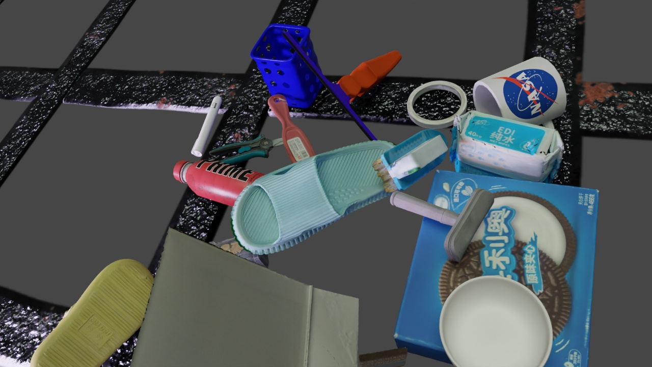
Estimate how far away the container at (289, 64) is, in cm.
80.4
